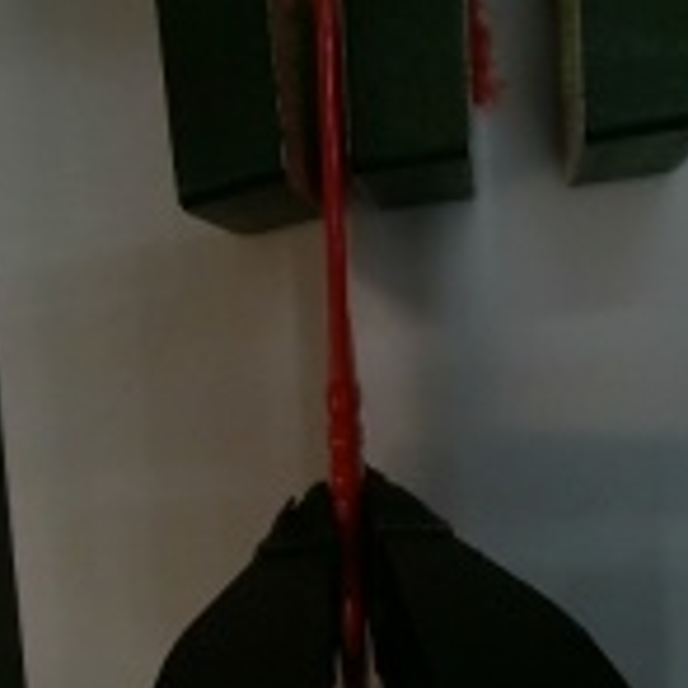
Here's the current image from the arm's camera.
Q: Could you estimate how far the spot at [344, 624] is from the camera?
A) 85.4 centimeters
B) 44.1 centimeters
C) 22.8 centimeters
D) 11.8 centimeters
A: D) 11.8 centimeters
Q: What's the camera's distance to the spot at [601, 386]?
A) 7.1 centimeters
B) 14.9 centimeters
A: B) 14.9 centimeters
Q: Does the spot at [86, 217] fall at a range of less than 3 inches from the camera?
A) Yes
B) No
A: B) No
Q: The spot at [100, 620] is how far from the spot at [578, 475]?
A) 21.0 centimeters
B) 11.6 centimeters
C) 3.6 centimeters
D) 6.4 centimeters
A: B) 11.6 centimeters
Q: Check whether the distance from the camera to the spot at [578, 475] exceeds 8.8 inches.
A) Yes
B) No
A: B) No
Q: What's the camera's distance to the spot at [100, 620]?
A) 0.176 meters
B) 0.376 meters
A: A) 0.176 meters
